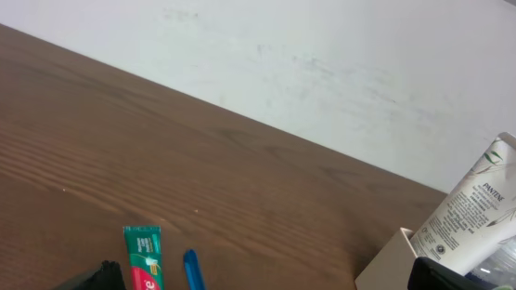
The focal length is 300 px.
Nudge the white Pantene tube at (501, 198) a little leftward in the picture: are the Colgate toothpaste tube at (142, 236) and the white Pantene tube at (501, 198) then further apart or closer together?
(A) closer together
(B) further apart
(A)
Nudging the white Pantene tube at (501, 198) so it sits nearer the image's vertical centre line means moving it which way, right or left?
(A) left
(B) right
(A)
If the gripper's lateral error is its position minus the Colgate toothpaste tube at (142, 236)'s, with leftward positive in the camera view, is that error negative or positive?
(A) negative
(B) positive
(A)
